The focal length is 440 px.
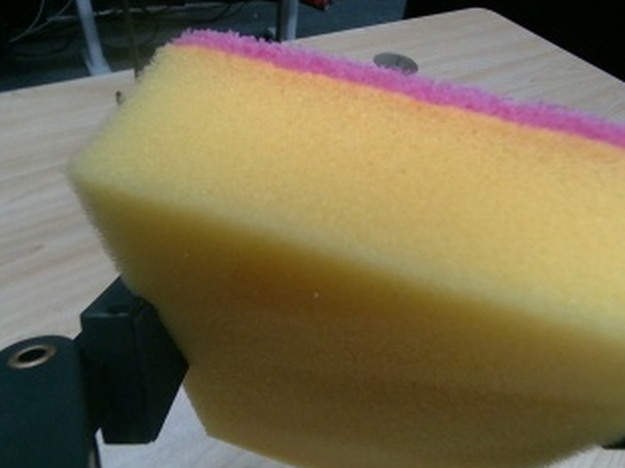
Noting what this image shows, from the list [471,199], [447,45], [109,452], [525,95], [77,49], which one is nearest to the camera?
[471,199]

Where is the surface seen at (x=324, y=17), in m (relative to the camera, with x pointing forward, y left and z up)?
(2.130, -0.059, 1.062)

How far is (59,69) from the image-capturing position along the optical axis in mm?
1494

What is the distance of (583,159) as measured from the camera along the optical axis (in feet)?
0.147

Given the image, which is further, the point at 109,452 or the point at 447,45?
the point at 447,45

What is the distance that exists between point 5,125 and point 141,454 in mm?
272

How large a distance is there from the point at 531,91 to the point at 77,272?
1.549 feet

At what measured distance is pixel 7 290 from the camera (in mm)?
239

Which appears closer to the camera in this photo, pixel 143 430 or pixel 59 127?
pixel 143 430

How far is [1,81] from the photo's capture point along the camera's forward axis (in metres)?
1.405

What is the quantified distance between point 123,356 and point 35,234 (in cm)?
24.3

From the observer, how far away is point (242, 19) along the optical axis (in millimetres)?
1949

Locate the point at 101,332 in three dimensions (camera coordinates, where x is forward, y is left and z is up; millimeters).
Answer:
(67, 32, -15)

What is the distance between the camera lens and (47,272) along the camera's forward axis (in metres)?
0.250

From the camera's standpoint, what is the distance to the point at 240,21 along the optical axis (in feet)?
6.321

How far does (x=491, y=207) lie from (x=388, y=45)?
0.512 metres

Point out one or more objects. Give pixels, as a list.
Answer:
- sponge (431,266)

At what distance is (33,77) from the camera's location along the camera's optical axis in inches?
56.87
